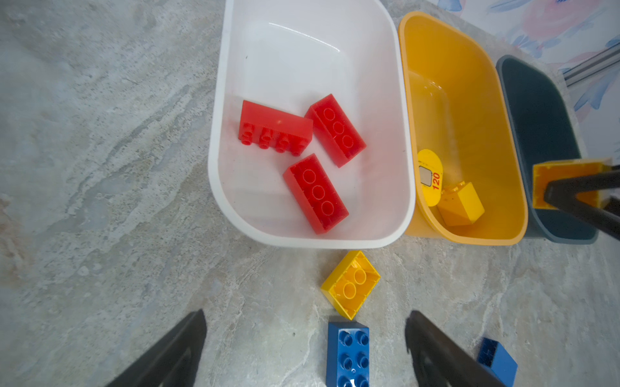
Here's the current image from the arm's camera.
**Question:** Fingertips to the white tub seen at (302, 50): how far? Tell me briefly.
**Answer:** roughly 10.4 in

**Question:** whats the distance to the red lego seen at (308, 183) from the gripper fingers
Answer in a sentence.
**Answer:** It measures 4.8 in.

